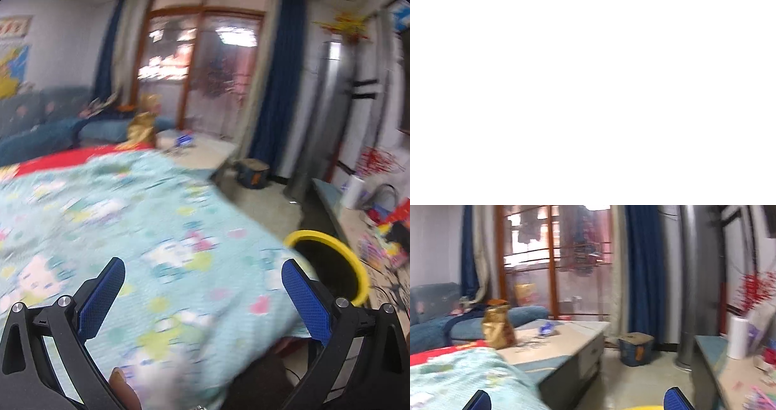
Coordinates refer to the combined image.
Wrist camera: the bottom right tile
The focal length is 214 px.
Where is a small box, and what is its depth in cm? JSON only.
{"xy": [635, 349], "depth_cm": 183.0}
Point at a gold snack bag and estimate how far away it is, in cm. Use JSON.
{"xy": [498, 326], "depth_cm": 119.2}
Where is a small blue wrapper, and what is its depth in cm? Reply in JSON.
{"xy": [547, 330], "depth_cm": 145.3}
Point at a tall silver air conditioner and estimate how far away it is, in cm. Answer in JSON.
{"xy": [696, 268], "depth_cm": 147.4}
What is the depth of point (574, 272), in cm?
262.6
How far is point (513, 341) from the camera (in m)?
1.29
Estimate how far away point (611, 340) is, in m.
2.25
